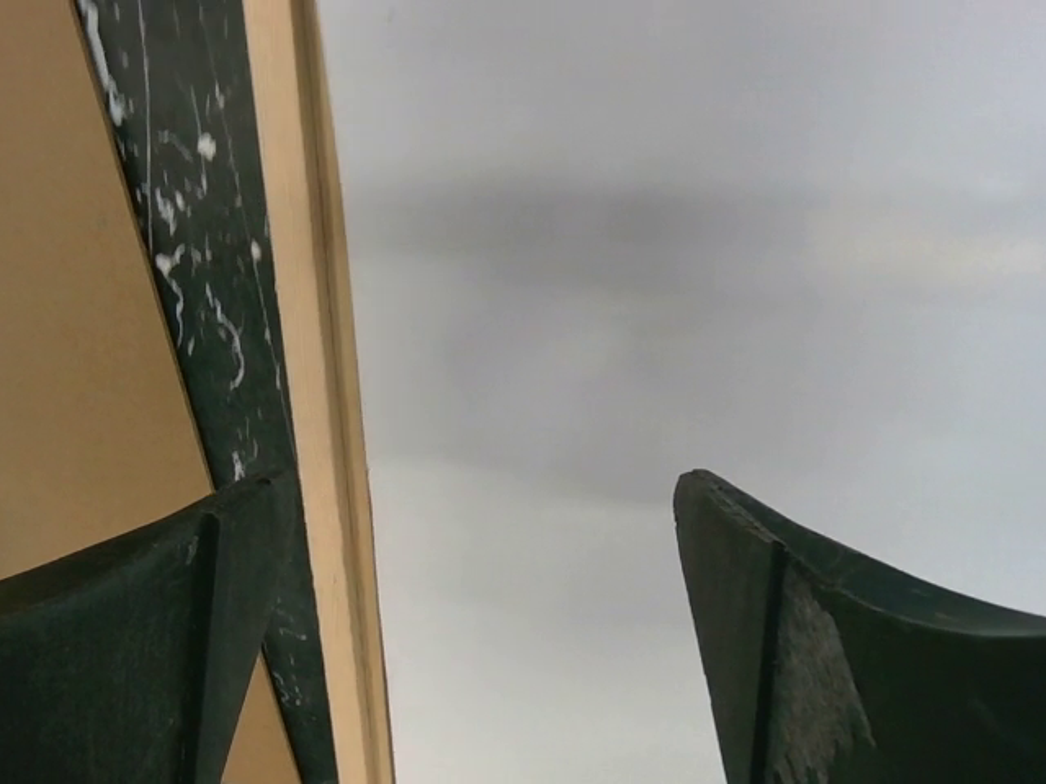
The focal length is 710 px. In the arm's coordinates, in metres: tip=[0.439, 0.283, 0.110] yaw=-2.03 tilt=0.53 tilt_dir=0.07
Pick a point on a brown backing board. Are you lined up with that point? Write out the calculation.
Brown backing board: pixel (13, 445)
Where the gripper would land: (569, 343)
Error right in the picture ~ -0.248 m
Error up in the picture ~ -0.069 m
Picture right, in the arm's axes = (cos(yaw), sin(yaw)) = (cos(-2.03), sin(-2.03)) = (-0.443, -0.896)
Picture up, in the arm's axes = (-sin(yaw), cos(yaw)) = (0.896, -0.443)
Move = error right * picture right + error up * picture up = -0.248 * (-0.443, -0.896) + (-0.069) * (0.896, -0.443) = (0.048, 0.253) m
Target = tip + move = (0.439, 0.283) + (0.048, 0.253) = (0.487, 0.536) m
Length of the move = sqrt(0.048**2 + 0.253**2) = 0.258 m
Lined up (within 0.02 m)? 0.258 >= 0.02, so no
